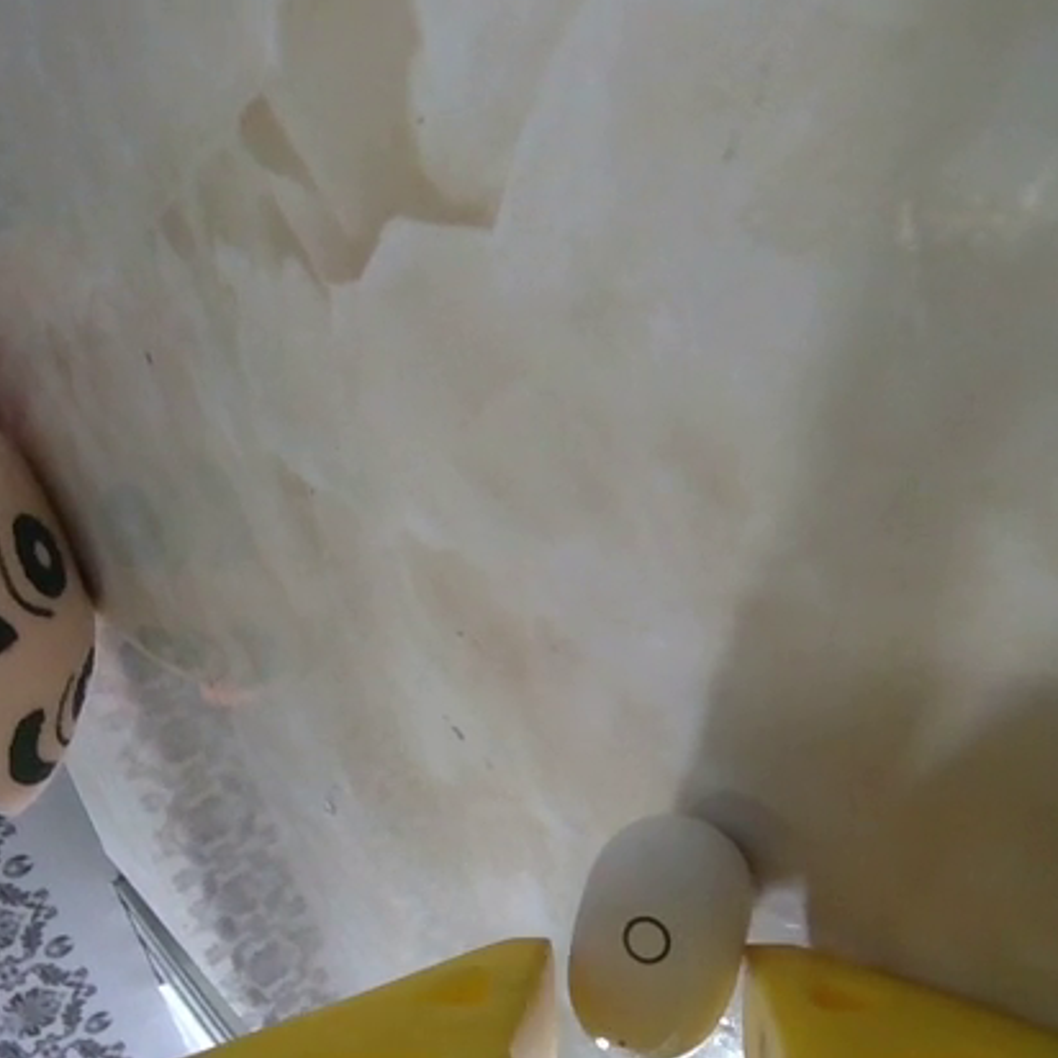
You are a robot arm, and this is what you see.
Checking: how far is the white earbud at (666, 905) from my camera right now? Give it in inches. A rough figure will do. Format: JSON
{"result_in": 3}

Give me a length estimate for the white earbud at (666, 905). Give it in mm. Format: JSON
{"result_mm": 21}

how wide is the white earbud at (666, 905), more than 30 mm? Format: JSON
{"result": false}

